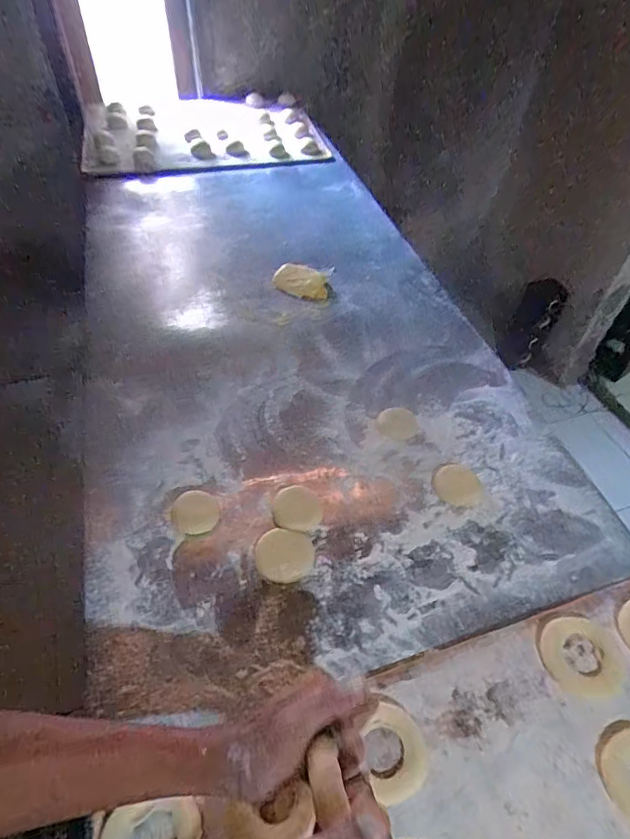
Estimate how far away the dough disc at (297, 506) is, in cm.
58.6
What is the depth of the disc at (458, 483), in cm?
62.3
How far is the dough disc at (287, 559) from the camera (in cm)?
55.4
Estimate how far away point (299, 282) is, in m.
0.876
